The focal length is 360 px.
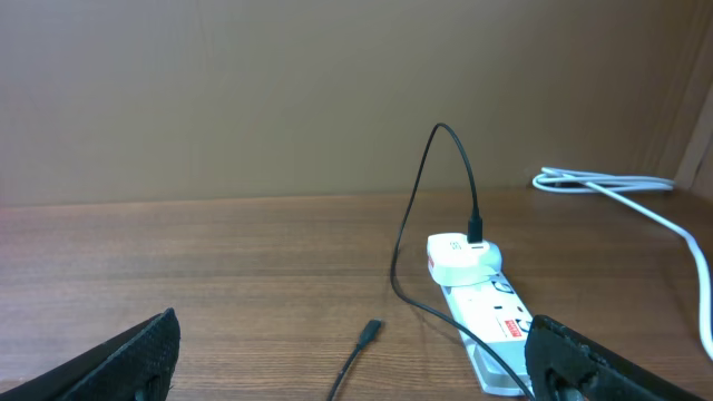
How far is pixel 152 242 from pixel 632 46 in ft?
2.459

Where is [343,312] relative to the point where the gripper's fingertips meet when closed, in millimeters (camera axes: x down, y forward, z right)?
(79, 270, -9)

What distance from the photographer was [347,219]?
21.39 inches

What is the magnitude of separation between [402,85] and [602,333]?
15.97 inches

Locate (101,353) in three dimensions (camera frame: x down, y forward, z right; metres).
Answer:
(0.030, 0.069, -0.049)

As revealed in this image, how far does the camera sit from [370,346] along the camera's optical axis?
0.323 m

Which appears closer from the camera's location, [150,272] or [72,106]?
[150,272]

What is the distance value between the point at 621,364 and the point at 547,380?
22 millimetres

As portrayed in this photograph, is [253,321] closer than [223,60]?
Yes

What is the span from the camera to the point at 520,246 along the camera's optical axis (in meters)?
0.454

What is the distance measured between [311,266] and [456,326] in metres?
0.189

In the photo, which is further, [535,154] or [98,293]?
[535,154]

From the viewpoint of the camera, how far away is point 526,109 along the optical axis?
56.5cm

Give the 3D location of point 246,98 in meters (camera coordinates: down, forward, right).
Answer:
(-0.160, 0.569, -0.167)

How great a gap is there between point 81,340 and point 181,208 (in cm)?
29.3

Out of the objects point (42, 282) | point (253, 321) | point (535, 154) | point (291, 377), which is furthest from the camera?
point (535, 154)

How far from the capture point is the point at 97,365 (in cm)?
6.6

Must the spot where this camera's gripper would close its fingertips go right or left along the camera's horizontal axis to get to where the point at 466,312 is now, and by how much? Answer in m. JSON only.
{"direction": "right", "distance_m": 0.102}

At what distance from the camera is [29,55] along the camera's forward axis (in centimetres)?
54.7

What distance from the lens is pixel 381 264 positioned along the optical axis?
43.7cm

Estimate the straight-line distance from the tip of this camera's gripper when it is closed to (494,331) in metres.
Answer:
0.248

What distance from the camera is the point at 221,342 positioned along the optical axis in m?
0.338

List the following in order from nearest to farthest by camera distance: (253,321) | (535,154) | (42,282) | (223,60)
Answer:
(253,321)
(42,282)
(223,60)
(535,154)

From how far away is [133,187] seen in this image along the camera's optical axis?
0.640 metres

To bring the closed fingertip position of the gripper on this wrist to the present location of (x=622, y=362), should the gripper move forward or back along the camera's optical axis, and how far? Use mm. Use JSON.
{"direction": "back", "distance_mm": 28}

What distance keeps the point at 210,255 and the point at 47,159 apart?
39.9 centimetres

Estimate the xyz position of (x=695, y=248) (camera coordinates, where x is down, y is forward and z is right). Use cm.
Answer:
(5.6, 41.2, 39.4)
